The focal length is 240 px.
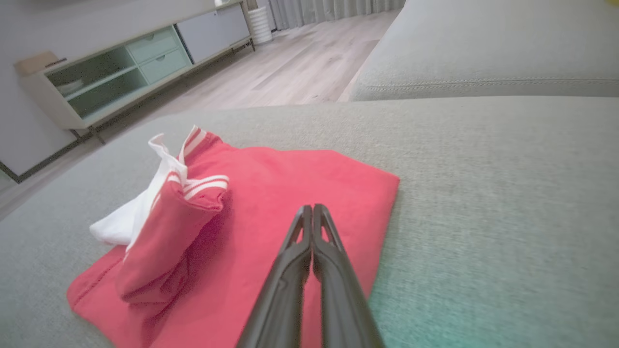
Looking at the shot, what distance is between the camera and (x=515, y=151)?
173mm

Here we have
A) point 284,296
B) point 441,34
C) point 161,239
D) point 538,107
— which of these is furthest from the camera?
point 441,34

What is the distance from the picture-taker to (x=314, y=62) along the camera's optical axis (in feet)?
6.101

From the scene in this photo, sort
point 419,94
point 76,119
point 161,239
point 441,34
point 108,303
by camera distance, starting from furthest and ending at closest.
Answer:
point 76,119 → point 441,34 → point 419,94 → point 108,303 → point 161,239

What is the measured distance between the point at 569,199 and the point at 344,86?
138.0cm

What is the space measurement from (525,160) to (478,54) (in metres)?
0.348

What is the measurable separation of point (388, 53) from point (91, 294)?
0.604 meters

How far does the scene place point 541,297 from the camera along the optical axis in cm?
10.4

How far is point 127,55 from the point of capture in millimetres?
1662

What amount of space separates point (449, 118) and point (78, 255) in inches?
14.69

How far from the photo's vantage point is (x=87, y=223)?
0.795 feet

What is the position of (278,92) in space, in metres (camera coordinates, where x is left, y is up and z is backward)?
(0.203, 0.648, -1.527)

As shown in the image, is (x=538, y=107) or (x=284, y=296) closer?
(x=284, y=296)

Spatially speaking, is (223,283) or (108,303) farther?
(108,303)

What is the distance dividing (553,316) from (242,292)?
0.139 m

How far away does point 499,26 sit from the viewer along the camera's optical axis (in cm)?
44.5

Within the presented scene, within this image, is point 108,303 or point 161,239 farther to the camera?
point 108,303

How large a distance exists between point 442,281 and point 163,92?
2764 mm

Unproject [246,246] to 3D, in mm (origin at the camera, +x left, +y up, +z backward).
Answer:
(34, -28, -127)

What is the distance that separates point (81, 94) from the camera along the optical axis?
4.861ft

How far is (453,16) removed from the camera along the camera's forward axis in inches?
22.20

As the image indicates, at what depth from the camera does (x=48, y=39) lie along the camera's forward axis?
1413 mm

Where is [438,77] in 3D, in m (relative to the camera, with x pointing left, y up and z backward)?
(-0.220, 0.200, -0.404)
